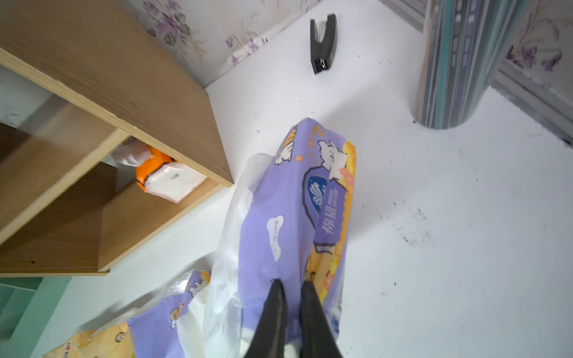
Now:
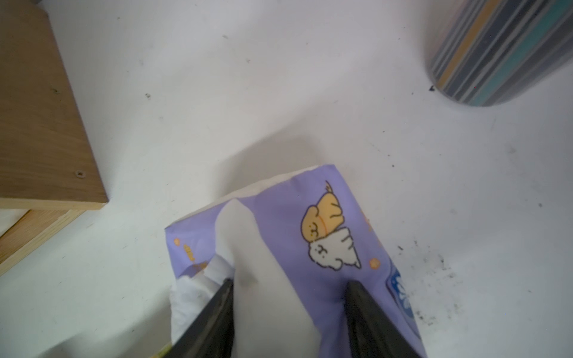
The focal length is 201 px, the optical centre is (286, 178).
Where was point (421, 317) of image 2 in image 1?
[406, 240]
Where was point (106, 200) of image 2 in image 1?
[233, 183]
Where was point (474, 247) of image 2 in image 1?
[438, 202]
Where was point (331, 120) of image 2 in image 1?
[356, 139]
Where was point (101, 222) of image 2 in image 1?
[229, 193]
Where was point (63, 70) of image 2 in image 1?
[215, 121]
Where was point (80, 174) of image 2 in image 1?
[223, 168]
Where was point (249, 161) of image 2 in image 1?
hidden
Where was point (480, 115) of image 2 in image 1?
[441, 133]
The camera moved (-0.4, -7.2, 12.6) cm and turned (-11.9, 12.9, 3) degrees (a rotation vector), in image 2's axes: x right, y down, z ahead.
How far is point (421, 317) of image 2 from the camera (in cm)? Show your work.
In image 1: (406, 240)
Lens distortion: small, but non-square pixels can throw off triangulation
Estimated depth ≈ 12.5 cm
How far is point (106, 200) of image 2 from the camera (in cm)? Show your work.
In image 1: (233, 183)
Lens distortion: small
Corrected for the turn = (233, 183) rotated by (11.9, -12.9, -3) degrees = (178, 144)
Disparity in x = 178 − 106 = 72 px
Pixels from centre = 178 − 286 = -108 px
Depth = (focal length × move right − pixels from centre × move ahead) ÷ disparity = (201 × (-0.4) − (-108) × 12.6) ÷ 72 = (-80.4 − (-1360.8)) ÷ 72 = 1280.4 ÷ 72 = 17.8 cm
